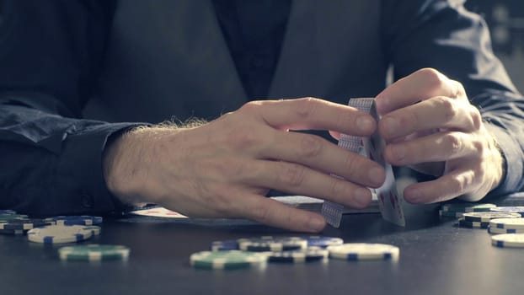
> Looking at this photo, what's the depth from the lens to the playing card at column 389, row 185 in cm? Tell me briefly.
Maybe 72 cm.
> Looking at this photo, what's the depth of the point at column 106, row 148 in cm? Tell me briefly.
Maybe 83 cm.
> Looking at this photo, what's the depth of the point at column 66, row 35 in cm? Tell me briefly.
Maybe 107 cm.
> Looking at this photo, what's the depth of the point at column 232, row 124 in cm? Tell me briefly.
Maybe 74 cm.
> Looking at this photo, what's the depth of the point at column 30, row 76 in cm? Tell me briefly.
Maybe 103 cm.
